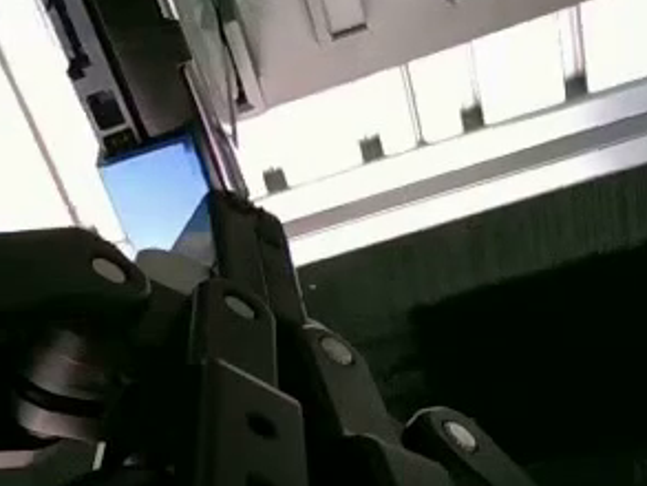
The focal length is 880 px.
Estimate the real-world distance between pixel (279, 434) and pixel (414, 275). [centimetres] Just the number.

127.1

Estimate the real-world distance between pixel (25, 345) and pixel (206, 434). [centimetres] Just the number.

3.1

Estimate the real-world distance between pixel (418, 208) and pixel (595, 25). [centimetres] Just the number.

9.1

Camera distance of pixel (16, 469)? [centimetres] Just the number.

9.7

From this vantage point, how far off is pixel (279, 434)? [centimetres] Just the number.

9.3

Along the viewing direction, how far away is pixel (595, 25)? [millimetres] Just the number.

346

